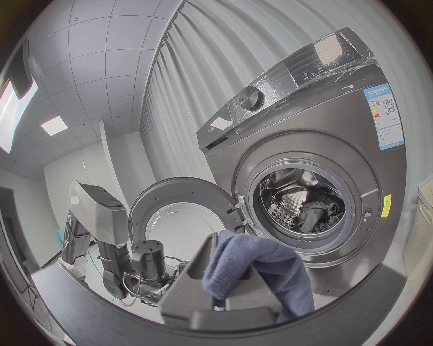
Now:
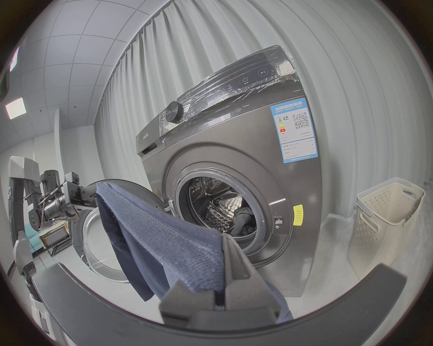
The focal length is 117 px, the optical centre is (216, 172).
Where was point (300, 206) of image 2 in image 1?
[389, 196]
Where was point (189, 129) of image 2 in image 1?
[273, 116]
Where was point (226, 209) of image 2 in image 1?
[288, 204]
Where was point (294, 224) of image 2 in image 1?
[381, 216]
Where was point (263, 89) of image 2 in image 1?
[353, 71]
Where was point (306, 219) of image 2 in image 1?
[391, 211]
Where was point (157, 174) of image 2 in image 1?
[226, 170]
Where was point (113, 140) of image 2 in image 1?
[161, 142]
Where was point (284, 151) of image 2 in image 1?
[379, 138]
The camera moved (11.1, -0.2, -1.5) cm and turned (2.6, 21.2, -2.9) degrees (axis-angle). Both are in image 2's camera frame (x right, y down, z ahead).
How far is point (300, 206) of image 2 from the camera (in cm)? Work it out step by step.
Match in image 1: (389, 196)
Lens distortion: too large to triangulate
Estimated depth ≈ 21.0 cm
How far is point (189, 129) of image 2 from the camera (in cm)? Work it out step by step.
Match in image 1: (273, 116)
Lens distortion: too large to triangulate
Estimated depth ≈ 28.9 cm
